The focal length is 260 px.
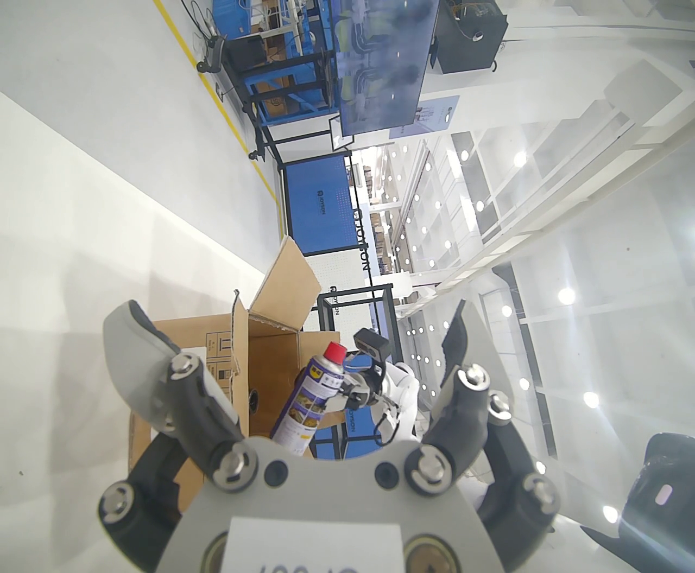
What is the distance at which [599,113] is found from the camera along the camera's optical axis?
330.1 cm

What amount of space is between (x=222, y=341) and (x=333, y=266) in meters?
3.185

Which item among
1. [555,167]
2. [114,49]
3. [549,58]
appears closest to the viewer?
[114,49]

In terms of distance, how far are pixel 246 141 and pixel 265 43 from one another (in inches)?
33.55

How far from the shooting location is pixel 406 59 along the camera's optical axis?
87.69 inches

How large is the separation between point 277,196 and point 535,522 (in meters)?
3.828

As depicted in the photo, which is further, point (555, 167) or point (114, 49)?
point (555, 167)

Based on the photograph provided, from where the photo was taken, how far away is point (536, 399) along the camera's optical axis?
15.267 ft

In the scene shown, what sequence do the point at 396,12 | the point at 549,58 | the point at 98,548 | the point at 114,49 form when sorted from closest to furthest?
the point at 98,548, the point at 114,49, the point at 396,12, the point at 549,58

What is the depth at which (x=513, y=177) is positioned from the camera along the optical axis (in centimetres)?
450.2

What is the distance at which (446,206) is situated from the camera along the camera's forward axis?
575.3 cm

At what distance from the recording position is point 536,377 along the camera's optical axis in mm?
4716

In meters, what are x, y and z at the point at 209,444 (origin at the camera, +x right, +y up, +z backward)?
(-0.032, -0.041, -0.067)

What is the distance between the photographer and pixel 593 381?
12.786 ft

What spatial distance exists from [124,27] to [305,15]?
1713 mm

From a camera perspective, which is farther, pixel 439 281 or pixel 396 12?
pixel 439 281

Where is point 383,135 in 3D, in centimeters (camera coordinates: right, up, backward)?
(70.8, 213.7, -352.6)

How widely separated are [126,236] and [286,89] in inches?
110.89

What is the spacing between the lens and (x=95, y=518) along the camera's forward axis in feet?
0.798

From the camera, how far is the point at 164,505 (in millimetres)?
67

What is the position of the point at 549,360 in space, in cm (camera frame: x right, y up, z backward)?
(388.0, -122.9, -445.9)

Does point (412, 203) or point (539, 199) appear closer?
point (539, 199)

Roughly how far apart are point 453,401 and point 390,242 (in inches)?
252.71
